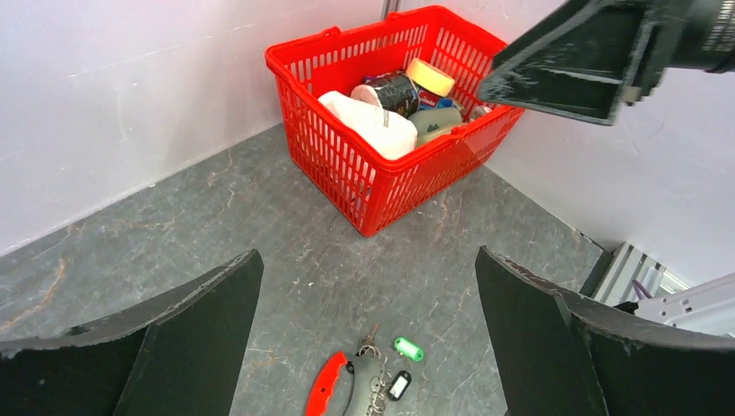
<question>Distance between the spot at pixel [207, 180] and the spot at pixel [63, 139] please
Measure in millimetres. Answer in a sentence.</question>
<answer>The direct distance between the spot at pixel [207, 180] and the spot at pixel [63, 139] works out to 229 millimeters.</answer>
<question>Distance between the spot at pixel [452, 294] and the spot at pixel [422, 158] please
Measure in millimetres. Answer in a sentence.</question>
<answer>The direct distance between the spot at pixel [452, 294] and the spot at pixel [422, 158] works out to 271 millimeters.</answer>
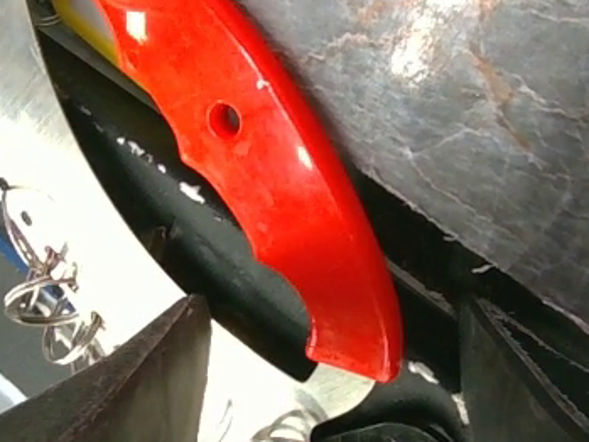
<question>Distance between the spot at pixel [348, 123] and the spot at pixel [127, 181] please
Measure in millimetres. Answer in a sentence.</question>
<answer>The direct distance between the spot at pixel [348, 123] and the spot at pixel [127, 181] works out to 63 millimeters.</answer>
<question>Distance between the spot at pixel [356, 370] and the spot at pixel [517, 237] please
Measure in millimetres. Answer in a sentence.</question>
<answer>The direct distance between the spot at pixel [356, 370] and the spot at pixel [517, 237] works out to 43 millimeters.</answer>
